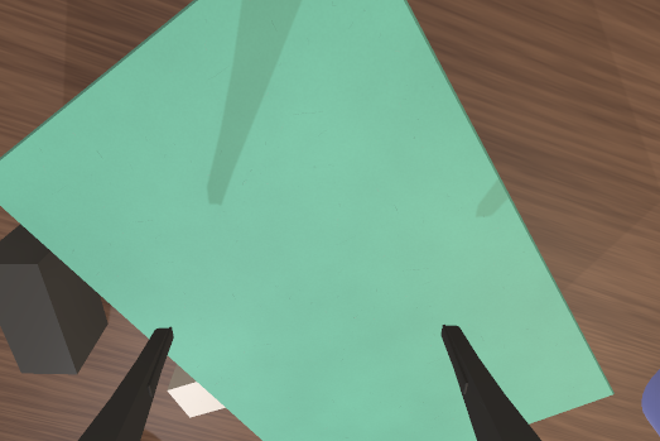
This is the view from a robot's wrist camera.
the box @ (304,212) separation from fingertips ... 0.04 metres
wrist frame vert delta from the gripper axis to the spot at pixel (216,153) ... 0.05 metres up
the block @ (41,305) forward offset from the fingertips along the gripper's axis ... 0.05 metres
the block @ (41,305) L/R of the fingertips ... left
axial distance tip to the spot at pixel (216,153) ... 0.03 metres
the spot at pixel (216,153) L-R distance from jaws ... 0.03 metres left
